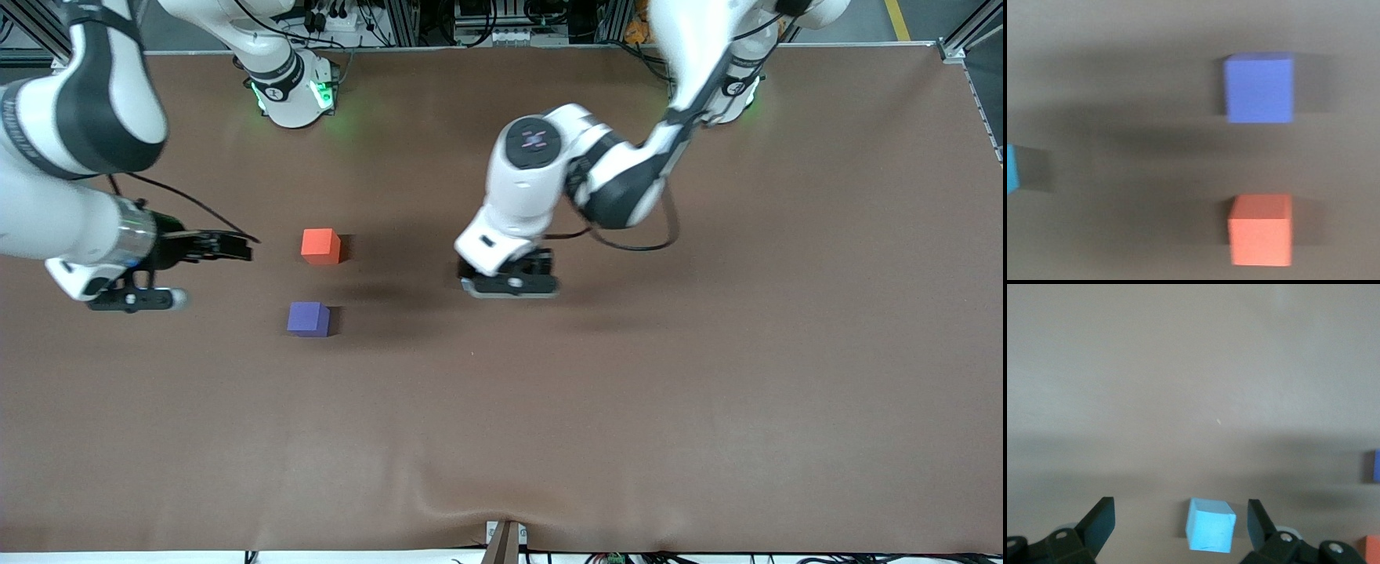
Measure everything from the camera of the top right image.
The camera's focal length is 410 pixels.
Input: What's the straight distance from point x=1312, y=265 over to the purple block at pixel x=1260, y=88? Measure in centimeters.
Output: 25.5 cm.
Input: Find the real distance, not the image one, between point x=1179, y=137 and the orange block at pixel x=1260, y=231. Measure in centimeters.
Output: 14.4 cm.
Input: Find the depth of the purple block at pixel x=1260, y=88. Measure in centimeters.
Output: 37.8 cm.
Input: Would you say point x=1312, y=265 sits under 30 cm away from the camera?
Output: No.
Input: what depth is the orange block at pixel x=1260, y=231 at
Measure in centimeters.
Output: 43.0 cm.
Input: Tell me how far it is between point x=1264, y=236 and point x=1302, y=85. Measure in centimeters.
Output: 16.7 cm.
